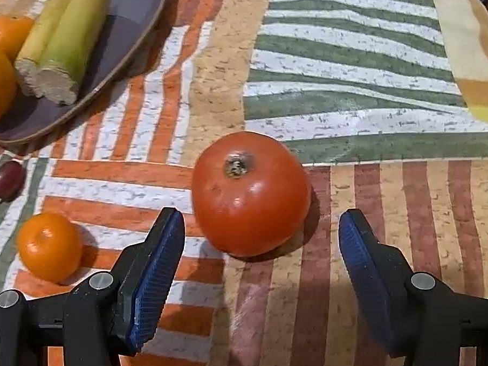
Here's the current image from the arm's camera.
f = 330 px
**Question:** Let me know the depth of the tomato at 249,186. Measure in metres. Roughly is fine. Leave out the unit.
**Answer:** 0.11

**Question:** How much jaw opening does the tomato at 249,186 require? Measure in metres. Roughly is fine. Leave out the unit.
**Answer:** 0.04

